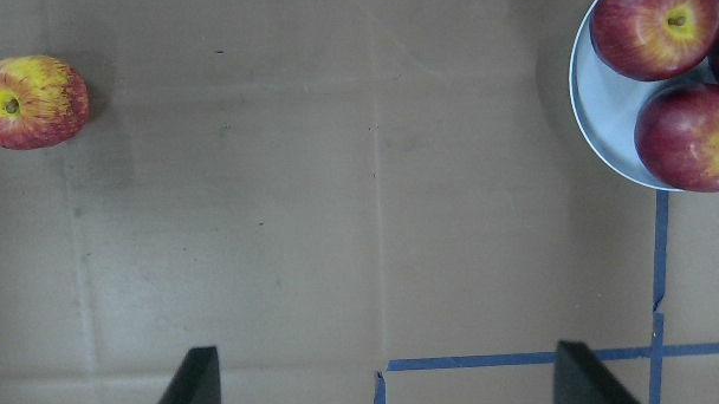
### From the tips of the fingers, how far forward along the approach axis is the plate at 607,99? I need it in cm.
28 centimeters

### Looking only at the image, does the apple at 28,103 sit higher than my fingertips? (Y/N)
Y

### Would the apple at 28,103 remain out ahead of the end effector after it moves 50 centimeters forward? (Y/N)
N

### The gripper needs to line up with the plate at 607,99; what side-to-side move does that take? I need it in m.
right: 0.19 meters

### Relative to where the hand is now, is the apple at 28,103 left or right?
left

